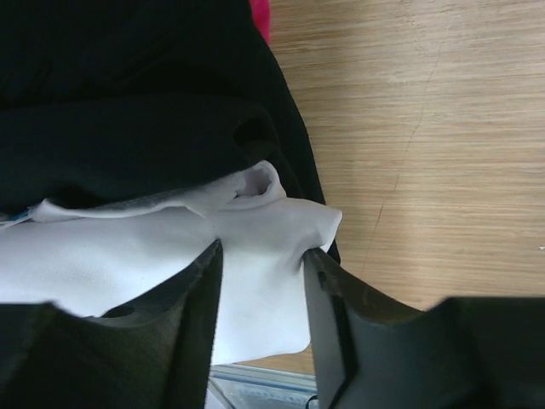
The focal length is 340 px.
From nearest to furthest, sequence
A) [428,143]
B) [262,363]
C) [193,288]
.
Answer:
1. [193,288]
2. [428,143]
3. [262,363]

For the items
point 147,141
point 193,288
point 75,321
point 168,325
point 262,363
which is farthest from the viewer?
point 262,363

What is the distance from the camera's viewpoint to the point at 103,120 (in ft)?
0.383

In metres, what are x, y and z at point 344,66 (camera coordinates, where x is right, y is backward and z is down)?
(0.033, -0.155, -0.065)

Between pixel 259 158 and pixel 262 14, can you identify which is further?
pixel 262 14

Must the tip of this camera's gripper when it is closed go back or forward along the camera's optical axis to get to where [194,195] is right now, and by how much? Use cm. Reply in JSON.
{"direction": "back", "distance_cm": 3.1}

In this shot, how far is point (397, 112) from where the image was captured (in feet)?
0.545

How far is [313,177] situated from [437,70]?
7.8 cm

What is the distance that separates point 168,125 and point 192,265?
48 mm

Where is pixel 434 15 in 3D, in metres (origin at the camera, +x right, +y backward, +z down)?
(0.065, -0.134, -0.077)

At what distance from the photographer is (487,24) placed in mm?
132

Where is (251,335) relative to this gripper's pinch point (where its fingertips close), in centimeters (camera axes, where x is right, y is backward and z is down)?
(-0.8, -2.9, 5.1)

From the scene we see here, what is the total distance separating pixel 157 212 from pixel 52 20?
7.6cm

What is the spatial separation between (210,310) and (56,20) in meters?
0.114

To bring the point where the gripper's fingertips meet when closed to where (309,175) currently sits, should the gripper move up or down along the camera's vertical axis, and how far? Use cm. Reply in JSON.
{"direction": "up", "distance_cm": 3.5}

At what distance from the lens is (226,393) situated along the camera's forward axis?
596 mm

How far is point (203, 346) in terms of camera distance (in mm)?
94

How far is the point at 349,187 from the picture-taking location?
0.678ft

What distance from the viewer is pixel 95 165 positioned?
4.59 inches

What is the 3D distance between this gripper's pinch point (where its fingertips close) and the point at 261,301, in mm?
29

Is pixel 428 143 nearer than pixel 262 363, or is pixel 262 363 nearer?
pixel 428 143

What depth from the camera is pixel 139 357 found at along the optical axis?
52 mm

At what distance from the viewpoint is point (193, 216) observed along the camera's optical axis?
0.133 metres

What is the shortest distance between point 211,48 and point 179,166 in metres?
0.044

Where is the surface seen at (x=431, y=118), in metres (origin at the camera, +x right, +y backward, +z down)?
(0.078, -0.164, -0.044)

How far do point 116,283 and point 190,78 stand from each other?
3.52 inches

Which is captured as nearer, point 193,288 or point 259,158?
point 193,288
